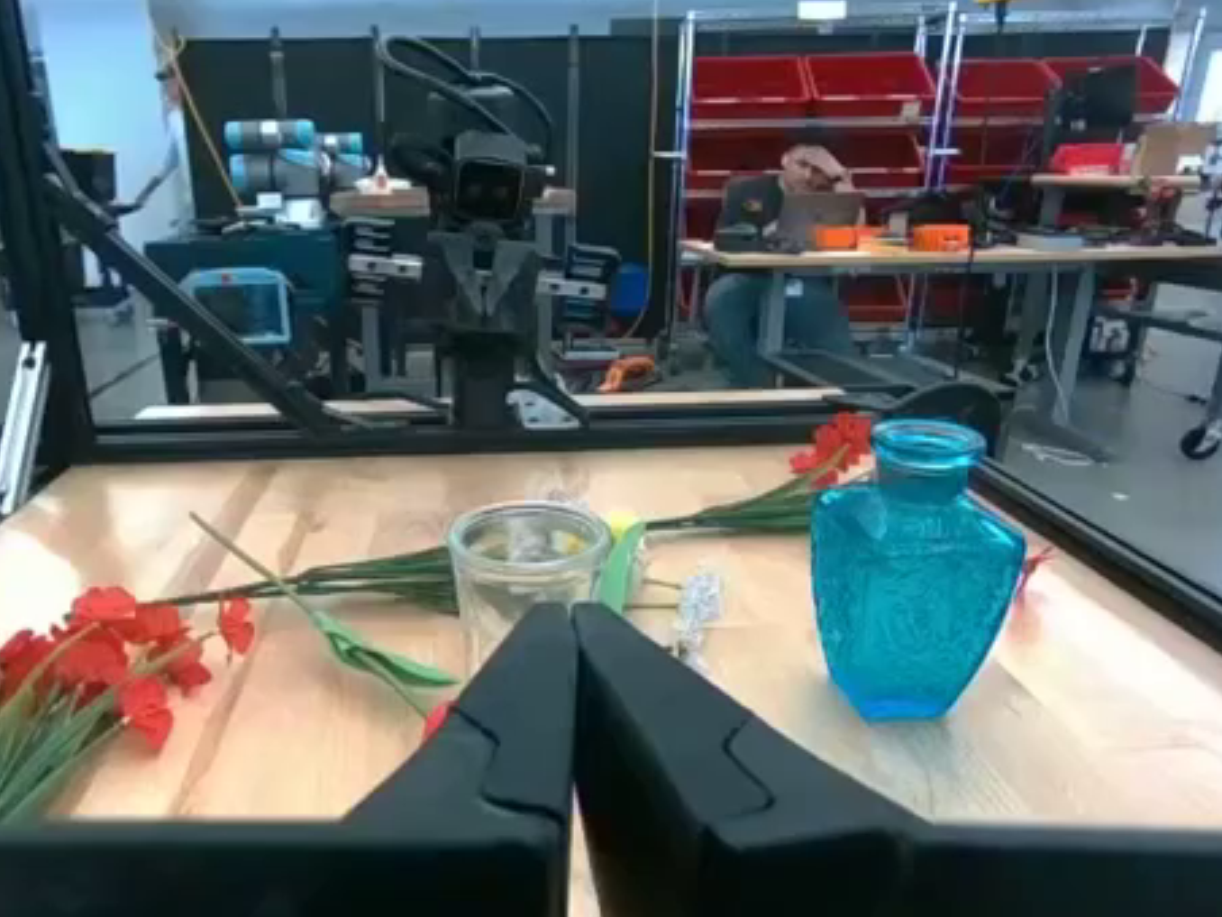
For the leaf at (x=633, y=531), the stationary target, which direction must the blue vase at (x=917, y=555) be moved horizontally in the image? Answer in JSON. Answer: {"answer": "left"}
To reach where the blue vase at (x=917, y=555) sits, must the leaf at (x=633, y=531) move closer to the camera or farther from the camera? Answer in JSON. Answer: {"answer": "closer"}
